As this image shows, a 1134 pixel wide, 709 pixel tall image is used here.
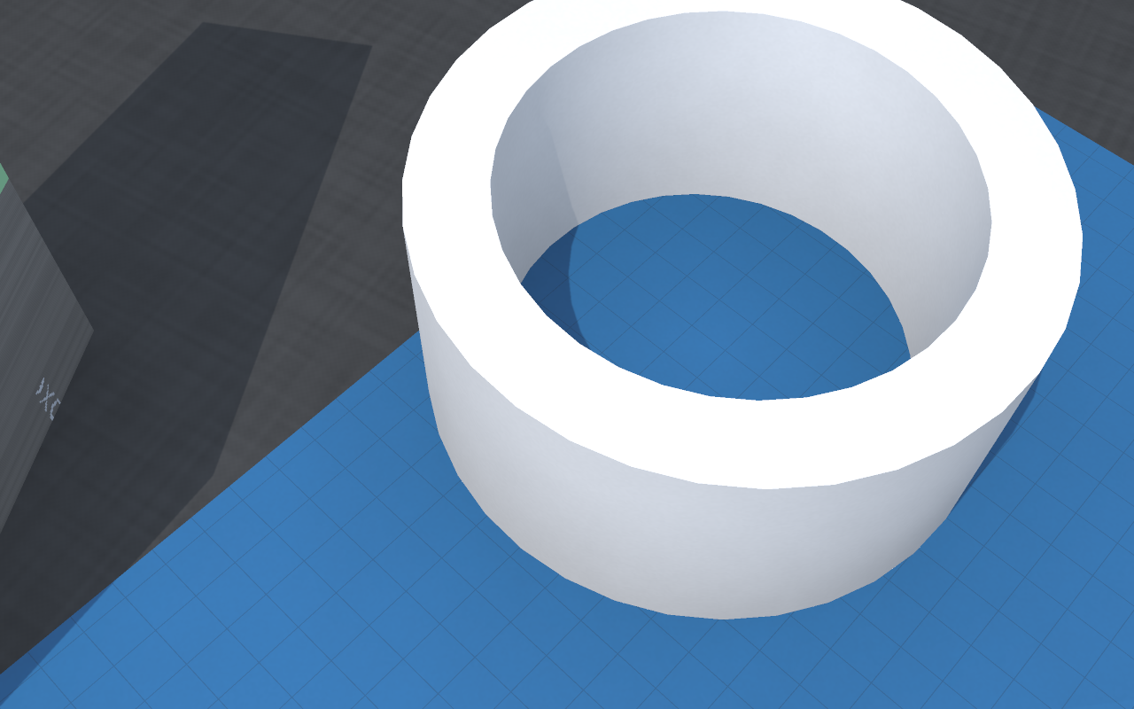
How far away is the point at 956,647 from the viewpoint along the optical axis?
20.1 centimetres

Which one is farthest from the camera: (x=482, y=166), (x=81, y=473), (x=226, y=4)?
(x=226, y=4)

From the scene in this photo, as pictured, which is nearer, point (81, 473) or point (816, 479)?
point (816, 479)

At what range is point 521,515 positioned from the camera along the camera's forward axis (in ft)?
0.647

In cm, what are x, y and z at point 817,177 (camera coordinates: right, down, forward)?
(4.7, -3.4, 23.6)

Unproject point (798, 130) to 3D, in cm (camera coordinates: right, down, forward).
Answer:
(4.3, -4.1, 22.9)

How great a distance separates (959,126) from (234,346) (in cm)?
13.3

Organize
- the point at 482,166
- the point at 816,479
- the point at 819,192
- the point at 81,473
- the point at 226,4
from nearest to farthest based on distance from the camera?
1. the point at 816,479
2. the point at 482,166
3. the point at 81,473
4. the point at 819,192
5. the point at 226,4

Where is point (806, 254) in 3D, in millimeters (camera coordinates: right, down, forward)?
(47, -19, 243)

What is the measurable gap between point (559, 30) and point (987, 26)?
0.121 meters

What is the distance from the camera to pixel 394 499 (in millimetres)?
213

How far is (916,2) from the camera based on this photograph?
28.2 cm

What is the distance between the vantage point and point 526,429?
17.2 centimetres

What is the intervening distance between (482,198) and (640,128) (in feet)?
0.178

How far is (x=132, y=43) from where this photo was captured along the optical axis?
27.2 centimetres

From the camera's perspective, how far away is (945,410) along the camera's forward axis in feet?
0.554

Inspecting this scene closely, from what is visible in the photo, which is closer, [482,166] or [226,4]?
[482,166]

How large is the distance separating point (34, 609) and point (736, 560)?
4.50 inches

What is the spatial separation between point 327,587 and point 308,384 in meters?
0.040

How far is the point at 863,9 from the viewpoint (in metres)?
0.211

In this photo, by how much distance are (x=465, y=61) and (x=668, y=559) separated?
0.086m

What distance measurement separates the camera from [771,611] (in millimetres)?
201
